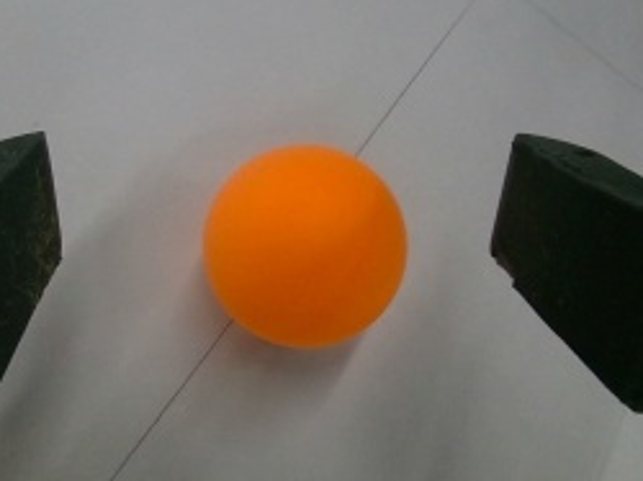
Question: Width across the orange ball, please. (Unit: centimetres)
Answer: 3.8cm

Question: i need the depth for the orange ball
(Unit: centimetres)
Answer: 9.5cm

